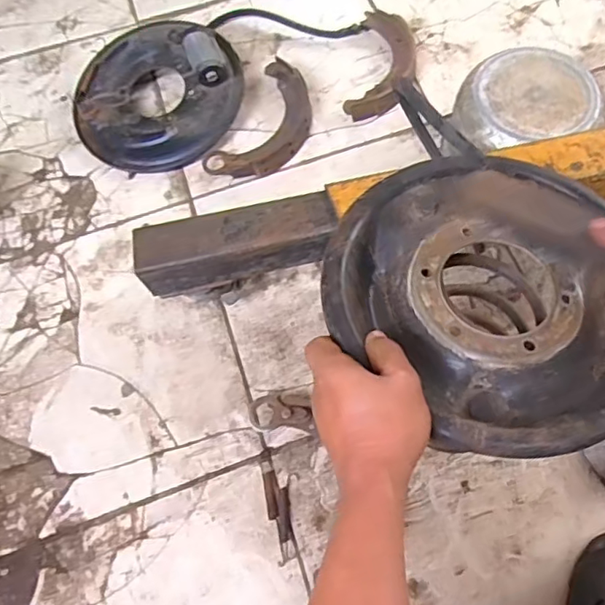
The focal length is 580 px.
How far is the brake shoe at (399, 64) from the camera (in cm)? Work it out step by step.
Edges: (381, 10), (356, 122)
Physical size across the line of sight ≈ 18.9 cm
Size in the image = √((381 − 356)² + (122 − 10)²) = 115 px
Distance from the camera = focal length × physical size ÷ size in the image = 580 × 18.9 ÷ 115 = 95.3 cm
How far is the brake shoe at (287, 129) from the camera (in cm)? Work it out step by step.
Edges: (288, 63), (212, 175)
Physical size across the line of sight ≈ 21.4 cm
Size in the image = √((288 − 212)² + (175 − 63)²) = 135 px
Distance from the camera = focal length × physical size ÷ size in the image = 580 × 21.4 ÷ 135 = 91.9 cm
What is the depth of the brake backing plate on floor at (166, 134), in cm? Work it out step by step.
Edges: (74, 96), (243, 96)
Physical size across the line of sight ≈ 26.8 cm
Size in the image = 243 − 74 = 169 px
Distance from the camera = focal length × physical size ÷ size in the image = 580 × 26.8 ÷ 169 = 92.0 cm
